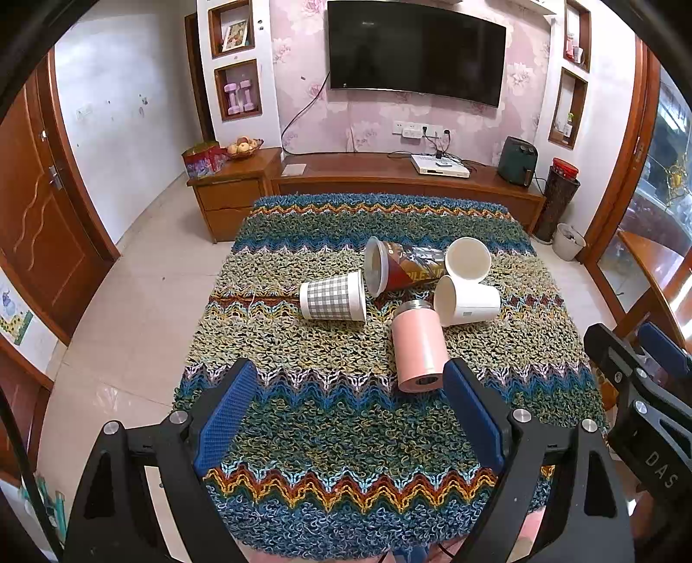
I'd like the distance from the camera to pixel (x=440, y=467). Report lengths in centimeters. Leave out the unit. 24
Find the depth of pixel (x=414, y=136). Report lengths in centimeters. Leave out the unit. 150
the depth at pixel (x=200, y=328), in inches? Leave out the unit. 15
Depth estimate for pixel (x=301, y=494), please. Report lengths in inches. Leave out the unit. 9
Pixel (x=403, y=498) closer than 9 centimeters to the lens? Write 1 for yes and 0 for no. 0
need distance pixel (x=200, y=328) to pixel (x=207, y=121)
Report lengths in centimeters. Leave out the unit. 309
